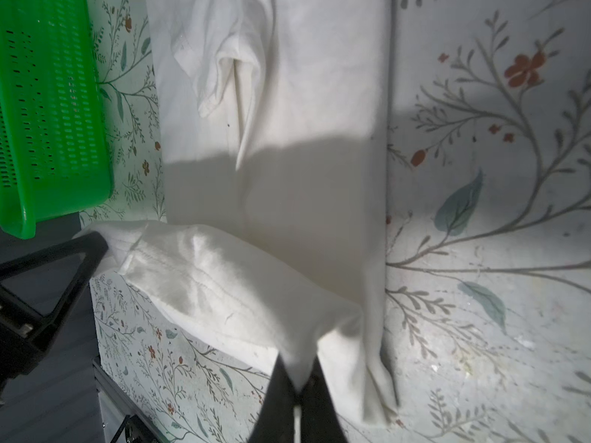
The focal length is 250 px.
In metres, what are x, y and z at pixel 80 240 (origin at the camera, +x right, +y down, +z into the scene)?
(-0.164, 0.013, 0.197)

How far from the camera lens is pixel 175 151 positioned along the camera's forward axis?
0.834 ft

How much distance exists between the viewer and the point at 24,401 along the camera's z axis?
1.664ft

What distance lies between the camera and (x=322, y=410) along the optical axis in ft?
0.21

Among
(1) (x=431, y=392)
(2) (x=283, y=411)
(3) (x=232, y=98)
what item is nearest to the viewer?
(2) (x=283, y=411)

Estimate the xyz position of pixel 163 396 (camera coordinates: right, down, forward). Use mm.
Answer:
(-190, 237, 374)

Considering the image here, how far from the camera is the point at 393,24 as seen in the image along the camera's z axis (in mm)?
128

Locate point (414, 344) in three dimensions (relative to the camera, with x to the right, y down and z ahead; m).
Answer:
(0.070, 0.067, 0.147)

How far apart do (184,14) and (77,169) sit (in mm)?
243

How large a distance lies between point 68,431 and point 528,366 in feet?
2.75

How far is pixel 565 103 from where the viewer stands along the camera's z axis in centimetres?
9.8

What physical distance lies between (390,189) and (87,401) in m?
0.80

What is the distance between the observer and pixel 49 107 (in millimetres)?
302

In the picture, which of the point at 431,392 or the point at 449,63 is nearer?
the point at 449,63

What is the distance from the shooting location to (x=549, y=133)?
0.10m

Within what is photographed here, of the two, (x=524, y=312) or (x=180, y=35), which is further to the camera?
(x=180, y=35)

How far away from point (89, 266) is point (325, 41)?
225 millimetres

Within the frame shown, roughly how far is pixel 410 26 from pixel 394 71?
0.02 m

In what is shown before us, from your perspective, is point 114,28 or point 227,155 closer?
point 227,155

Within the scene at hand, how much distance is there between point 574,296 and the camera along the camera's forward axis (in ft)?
0.34

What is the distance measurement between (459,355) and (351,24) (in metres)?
0.18

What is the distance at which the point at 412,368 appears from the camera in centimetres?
15.0

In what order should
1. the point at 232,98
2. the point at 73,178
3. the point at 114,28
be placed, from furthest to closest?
the point at 73,178 > the point at 114,28 > the point at 232,98
